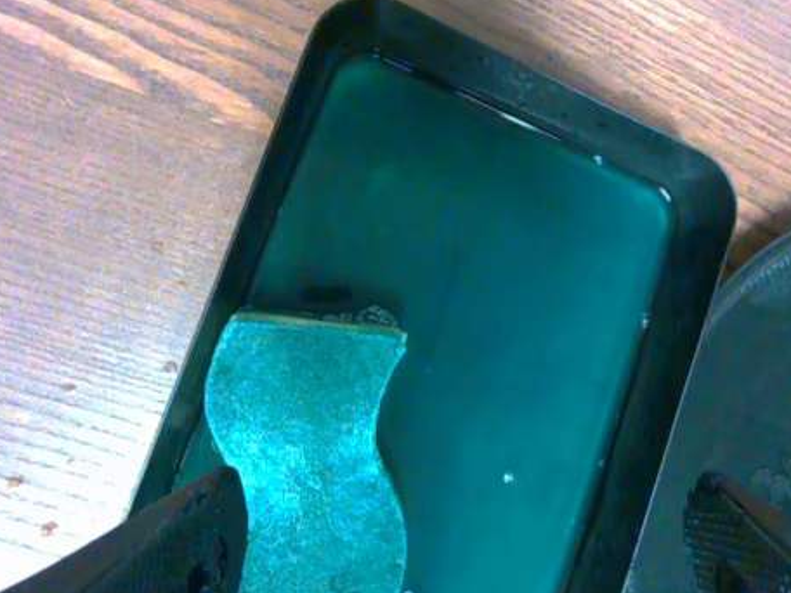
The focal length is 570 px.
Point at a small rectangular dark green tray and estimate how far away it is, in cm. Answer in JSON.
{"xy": [472, 203], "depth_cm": 25.4}
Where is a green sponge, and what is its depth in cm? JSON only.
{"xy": [299, 371], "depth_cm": 20.6}
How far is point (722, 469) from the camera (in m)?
0.28
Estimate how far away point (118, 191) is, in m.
0.22
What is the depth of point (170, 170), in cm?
22.4
